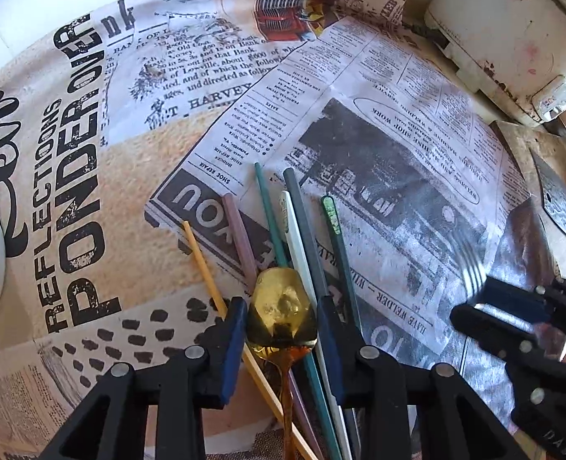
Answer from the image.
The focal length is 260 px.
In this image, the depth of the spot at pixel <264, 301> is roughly 11.6 cm.
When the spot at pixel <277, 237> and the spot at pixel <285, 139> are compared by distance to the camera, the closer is the spot at pixel <277, 237>.
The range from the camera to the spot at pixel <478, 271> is 15.3 cm.
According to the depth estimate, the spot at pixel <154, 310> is 12.1 cm from the camera.
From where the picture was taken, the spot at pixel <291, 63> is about 17.9 cm away.
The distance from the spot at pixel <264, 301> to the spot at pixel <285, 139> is 10.1 cm.
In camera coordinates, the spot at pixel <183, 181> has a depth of 14.1 cm.
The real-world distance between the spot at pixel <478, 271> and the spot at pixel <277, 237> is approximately 15.7 cm.
